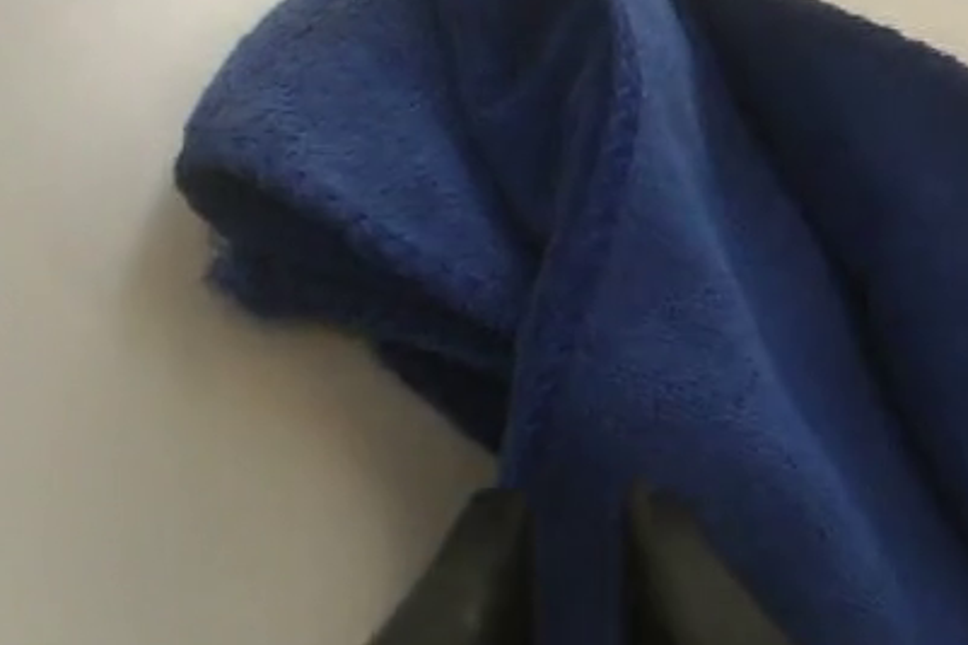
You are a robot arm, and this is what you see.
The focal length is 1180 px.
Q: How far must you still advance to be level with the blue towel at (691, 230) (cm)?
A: about 5.4 cm
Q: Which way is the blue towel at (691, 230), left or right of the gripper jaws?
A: right
